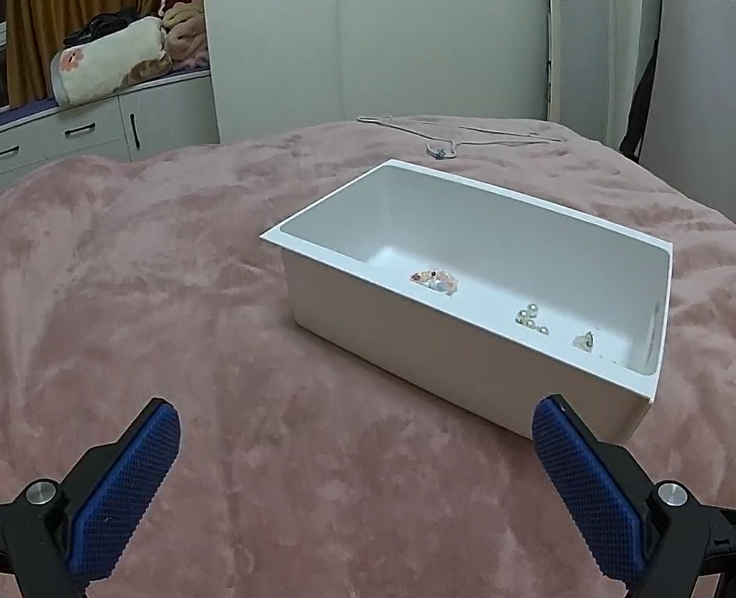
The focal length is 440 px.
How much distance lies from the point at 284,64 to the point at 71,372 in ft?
3.691

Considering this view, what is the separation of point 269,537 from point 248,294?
0.783 feet

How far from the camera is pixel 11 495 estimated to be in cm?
20.3

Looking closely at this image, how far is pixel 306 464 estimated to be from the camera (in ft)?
0.898

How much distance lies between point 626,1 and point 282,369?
6.757 ft

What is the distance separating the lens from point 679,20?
1.195 meters

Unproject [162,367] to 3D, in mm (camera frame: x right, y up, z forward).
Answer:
(-163, -56, 322)

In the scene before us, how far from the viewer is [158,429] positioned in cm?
9.7

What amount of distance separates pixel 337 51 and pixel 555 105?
86.2 cm

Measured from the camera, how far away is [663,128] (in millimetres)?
1498

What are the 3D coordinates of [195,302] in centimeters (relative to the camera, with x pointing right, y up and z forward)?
(-16.1, -0.4, 39.2)

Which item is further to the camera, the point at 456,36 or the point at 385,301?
the point at 456,36

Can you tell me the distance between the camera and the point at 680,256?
429 mm

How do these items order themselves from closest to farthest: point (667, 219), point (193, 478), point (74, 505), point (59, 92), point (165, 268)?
point (74, 505) < point (193, 478) < point (165, 268) < point (667, 219) < point (59, 92)

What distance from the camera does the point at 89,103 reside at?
1.254 metres

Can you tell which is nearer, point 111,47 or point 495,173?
point 495,173

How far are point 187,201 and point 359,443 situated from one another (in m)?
0.415

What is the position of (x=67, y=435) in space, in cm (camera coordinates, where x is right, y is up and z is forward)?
(-21.3, -10.1, 25.1)

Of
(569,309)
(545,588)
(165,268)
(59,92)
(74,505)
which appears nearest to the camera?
(74,505)

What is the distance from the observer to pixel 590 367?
0.709 ft

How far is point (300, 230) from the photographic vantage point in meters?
0.360

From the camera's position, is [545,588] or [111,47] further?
[111,47]

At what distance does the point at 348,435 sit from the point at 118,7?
2.139 meters
